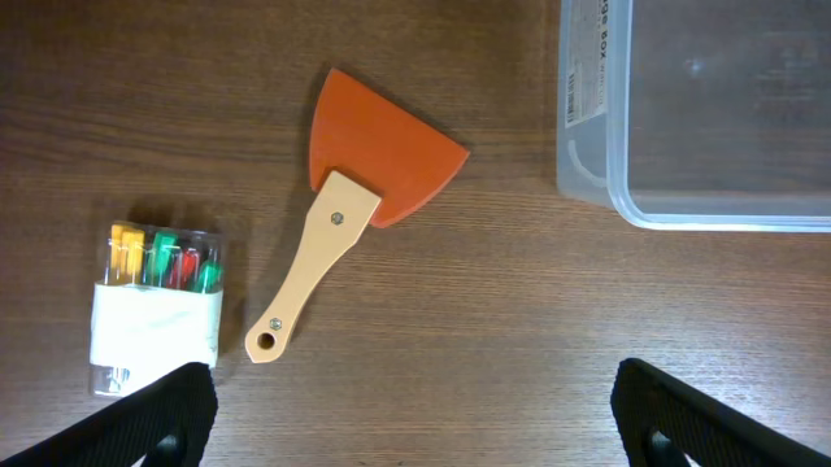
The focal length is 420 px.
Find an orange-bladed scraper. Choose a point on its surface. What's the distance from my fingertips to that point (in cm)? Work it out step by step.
Where the fingertips would meet: at (412, 383), depth ~ 9.5 cm
Orange-bladed scraper: at (384, 161), depth ~ 25.6 cm
Ahead = object depth - fingertip depth = 25.6 - 9.5 = 16.1 cm
Right of the fingertips ~ -1.8 cm
Down from the fingertips ~ -7.8 cm
Straight-line distance = sqrt(ahead**2 + right**2 + down**2) = sqrt(16.1**2 + (-1.8)**2 + (-7.8)**2) = 18.0 cm
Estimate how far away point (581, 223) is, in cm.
27.2
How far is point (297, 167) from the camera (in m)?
0.264
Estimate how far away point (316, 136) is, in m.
0.253
